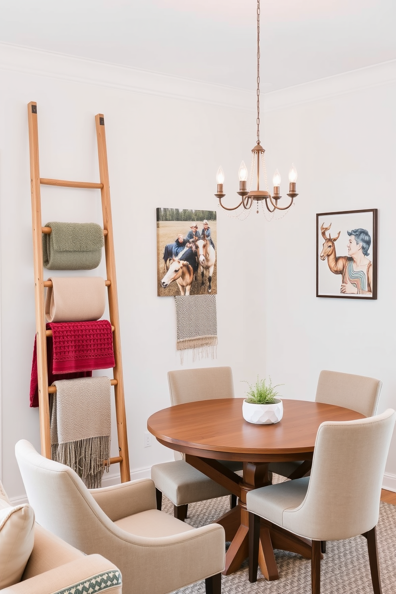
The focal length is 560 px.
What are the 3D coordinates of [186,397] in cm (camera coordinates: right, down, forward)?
(-7, 60, 335)

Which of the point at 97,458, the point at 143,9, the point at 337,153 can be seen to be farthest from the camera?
the point at 337,153

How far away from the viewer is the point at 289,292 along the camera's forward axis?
437 centimetres

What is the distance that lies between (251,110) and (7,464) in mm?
3075

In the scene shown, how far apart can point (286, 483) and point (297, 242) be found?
84.6 inches

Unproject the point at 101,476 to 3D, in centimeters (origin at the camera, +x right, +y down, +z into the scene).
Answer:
(-59, 110, 344)

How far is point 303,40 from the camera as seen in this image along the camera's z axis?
3227mm

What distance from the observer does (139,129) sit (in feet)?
12.5

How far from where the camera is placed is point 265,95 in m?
4.34

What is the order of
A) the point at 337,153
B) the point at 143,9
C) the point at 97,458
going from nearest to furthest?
the point at 143,9 → the point at 97,458 → the point at 337,153

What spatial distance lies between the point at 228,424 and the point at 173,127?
7.31 feet

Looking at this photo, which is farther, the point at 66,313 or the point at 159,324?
the point at 159,324

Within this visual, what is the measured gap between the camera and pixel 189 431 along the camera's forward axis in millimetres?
2578

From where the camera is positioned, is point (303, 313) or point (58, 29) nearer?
point (58, 29)

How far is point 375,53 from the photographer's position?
344cm

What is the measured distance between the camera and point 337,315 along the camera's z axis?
4.03 m

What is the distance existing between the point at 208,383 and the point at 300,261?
4.47 ft

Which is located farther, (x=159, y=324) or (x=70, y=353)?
(x=159, y=324)

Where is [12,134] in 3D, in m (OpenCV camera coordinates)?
(-1.09, -0.96, 3.30)

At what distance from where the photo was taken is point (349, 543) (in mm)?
3012

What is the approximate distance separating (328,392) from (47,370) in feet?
5.48

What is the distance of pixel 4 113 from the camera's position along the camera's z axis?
3.27 m

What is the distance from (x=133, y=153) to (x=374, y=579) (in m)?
2.85
